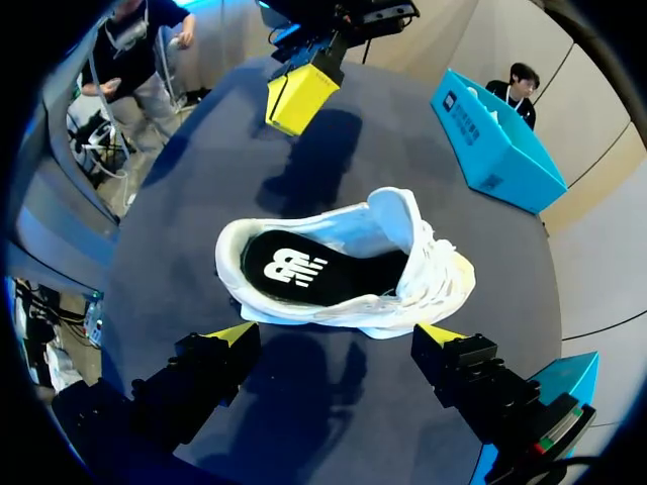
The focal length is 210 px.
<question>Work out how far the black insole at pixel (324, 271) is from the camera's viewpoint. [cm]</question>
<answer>20.3 centimetres.</answer>
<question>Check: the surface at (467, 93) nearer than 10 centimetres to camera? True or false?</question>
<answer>False.</answer>
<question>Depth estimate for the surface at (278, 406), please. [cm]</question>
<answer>18.6 centimetres.</answer>
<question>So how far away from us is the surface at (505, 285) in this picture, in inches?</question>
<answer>11.6 inches.</answer>
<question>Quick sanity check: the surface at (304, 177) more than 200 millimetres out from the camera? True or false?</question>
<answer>True.</answer>
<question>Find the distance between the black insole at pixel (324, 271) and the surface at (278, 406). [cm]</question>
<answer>16.8 centimetres.</answer>
